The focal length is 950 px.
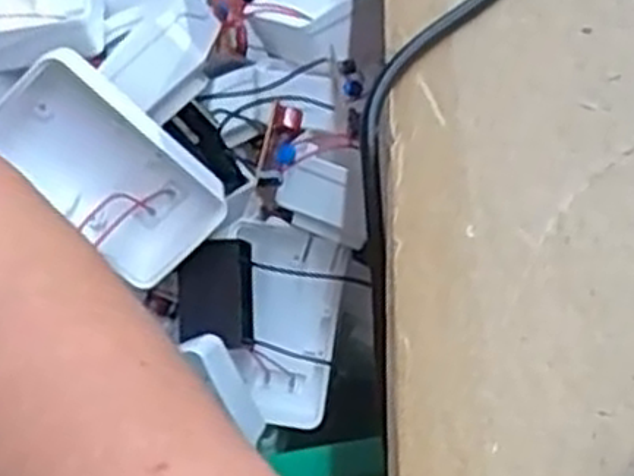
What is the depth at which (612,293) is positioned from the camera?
20.7 cm

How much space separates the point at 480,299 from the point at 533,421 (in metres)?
0.034

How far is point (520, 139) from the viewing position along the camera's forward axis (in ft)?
0.799

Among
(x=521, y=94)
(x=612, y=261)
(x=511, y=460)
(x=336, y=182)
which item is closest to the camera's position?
(x=511, y=460)

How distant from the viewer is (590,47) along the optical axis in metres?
0.261

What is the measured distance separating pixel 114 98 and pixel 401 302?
0.225m

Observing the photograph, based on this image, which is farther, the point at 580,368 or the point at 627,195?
the point at 627,195

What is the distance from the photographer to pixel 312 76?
17.62 inches

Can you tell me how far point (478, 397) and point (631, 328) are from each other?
38mm

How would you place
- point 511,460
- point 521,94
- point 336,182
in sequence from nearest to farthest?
point 511,460 → point 521,94 → point 336,182

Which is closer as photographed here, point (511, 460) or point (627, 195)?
point (511, 460)

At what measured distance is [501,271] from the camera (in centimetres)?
21.6

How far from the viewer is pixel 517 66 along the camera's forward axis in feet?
0.859

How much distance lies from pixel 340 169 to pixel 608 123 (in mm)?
180

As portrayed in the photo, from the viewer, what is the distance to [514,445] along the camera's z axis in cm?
18.7

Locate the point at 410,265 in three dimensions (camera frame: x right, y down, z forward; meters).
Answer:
(0.022, 0.006, 0.222)

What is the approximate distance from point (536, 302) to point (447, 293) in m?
0.021

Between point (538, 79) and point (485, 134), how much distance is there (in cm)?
2.4

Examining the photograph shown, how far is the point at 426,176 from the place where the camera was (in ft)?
0.782

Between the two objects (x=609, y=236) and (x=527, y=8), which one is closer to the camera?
(x=609, y=236)

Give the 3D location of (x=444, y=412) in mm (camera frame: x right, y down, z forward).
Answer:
(27, 36, 196)

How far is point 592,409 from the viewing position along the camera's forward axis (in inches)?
7.48

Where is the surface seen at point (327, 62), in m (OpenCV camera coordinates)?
(0.006, -0.077, 0.439)
